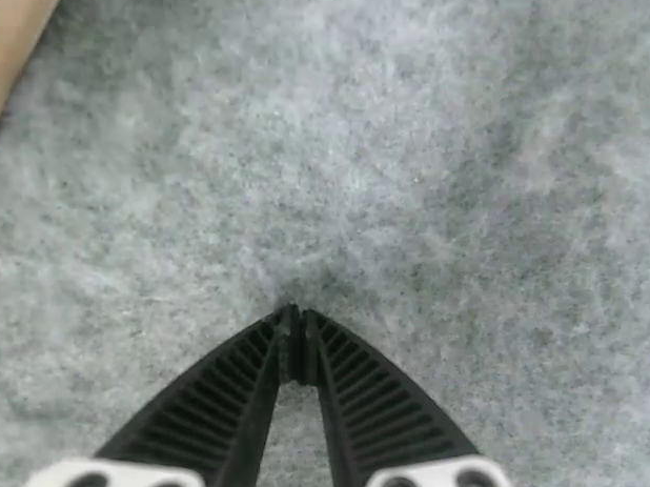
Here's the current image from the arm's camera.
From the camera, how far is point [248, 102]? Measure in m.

0.115 metres.

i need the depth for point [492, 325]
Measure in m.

0.126 metres.

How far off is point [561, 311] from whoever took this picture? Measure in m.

0.127 metres.

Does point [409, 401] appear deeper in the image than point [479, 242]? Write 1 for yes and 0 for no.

0

